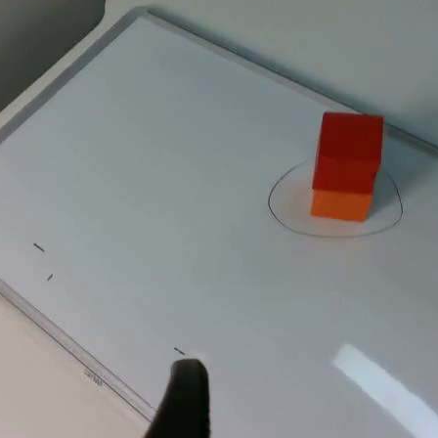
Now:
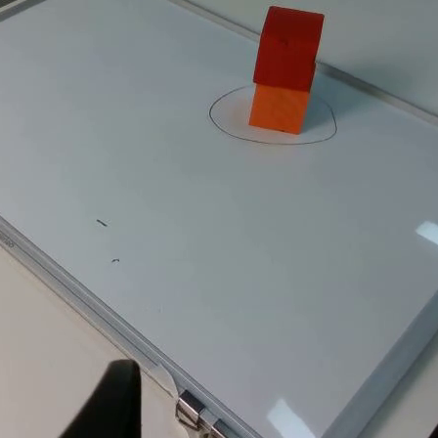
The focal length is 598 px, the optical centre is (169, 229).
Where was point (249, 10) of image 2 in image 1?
[297, 49]
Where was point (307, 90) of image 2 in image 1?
[369, 193]
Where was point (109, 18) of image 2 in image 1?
[153, 82]
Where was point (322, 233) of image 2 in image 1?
[396, 348]
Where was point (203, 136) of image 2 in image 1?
[265, 233]
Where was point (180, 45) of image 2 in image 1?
[229, 111]
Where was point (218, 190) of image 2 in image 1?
[287, 301]
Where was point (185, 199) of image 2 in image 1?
[255, 316]
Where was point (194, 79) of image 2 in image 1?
[248, 157]
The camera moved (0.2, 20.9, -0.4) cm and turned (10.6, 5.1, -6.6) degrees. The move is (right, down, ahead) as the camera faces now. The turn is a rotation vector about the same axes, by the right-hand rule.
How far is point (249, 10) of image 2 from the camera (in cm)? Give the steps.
Match in image 1: (297, 49)
Lens distortion: small
Without the rotation = (297, 49) rotated by (-10.6, -5.1, 6.6) degrees = (251, 178)
Shift in y = 178 - 10 = 168 px
Pixels from centre = 178 - 229 = -51 px
Depth = (focal length × move down - pixels from centre × move ahead) / shift = (598 × 20.9 - (-51) × (-0.4)) / 168 = (12498.2 - 20.4) / 168 = 12477.8 / 168 = 74.3 cm
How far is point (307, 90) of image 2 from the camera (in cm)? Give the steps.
Match in image 1: (369, 193)
Lens distortion: small
Without the rotation = (369, 193) rotated by (-10.6, -5.1, 6.6) degrees = (309, 323)
Shift in y = 323 - 90 = 233 px
Pixels from centre = 323 - 229 = 94 px
Depth = (focal length × move down - pixels from centre × move ahead) / shift = (598 × 20.9 - 94 × (-0.4)) / 233 = (12498.2 - (-37.6)) / 233 = 12535.8 / 233 = 53.8 cm
